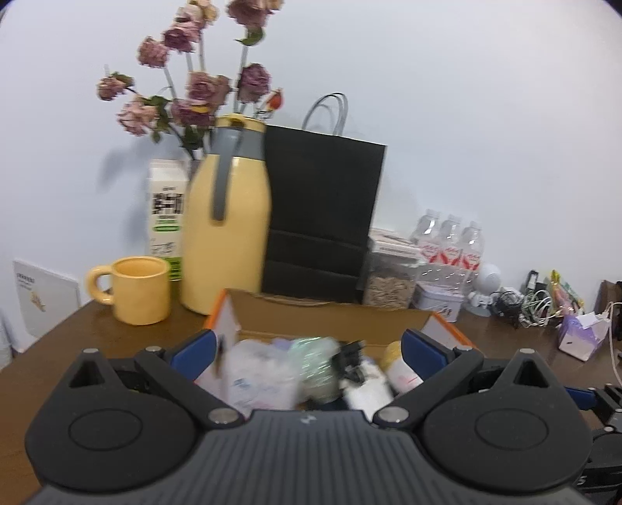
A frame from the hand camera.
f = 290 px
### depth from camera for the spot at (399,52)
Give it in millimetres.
544 mm

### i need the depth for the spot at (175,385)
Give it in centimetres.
7 cm

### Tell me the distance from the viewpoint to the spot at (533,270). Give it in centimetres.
68 cm

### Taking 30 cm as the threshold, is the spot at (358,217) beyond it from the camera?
yep

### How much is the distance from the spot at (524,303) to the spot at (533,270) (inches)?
5 in

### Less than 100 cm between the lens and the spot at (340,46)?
yep

